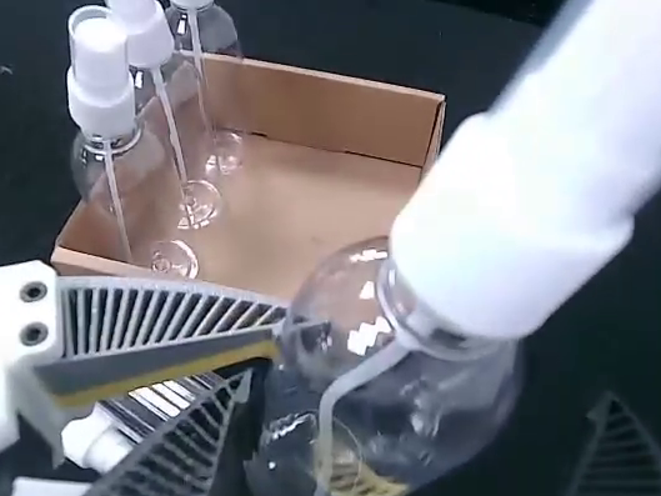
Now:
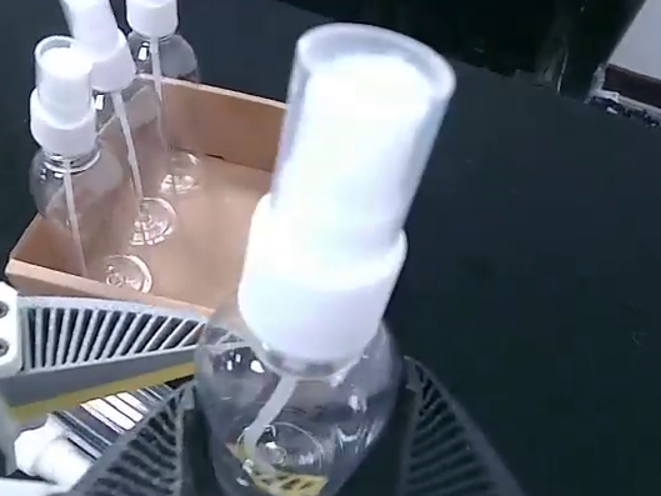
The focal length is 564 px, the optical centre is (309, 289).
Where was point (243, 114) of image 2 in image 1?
[288, 87]
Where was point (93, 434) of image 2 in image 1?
[143, 424]
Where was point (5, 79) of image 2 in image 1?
[46, 64]
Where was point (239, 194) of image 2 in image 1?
[287, 174]
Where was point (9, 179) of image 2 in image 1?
[52, 166]
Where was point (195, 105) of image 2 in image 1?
[238, 81]
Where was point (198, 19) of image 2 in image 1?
out of view
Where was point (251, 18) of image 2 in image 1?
out of view
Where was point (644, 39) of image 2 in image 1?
out of view
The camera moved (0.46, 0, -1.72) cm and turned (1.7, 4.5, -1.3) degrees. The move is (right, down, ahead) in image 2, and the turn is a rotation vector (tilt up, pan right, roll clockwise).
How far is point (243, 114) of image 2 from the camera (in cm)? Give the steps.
Same point in image 1: (288, 87)
Lens distortion: small
With the camera's turn undone = (288, 87) rotated by (-1.7, -4.5, 1.3) degrees = (248, 104)
Disparity in y = 104 - 114 = -10 px
Pixels from centre = 104 - 289 = -185 px
Depth = (focal length * move down - pixels from centre * move ahead) / disparity = (564 * 0 - (-185) * (-1.72)) / (-10) = (0 - 318.2) / (-10) = -318.2 / (-10) = 31.8 cm
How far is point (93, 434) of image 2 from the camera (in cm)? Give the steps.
Same point in image 1: (143, 424)
Lens distortion: small
With the camera's turn undone = (143, 424) rotated by (-1.7, -4.5, 1.3) degrees = (89, 441)
Disparity in y = 441 - 434 = 7 px, too small to triangulate
Estimated depth ~ 26.5 cm
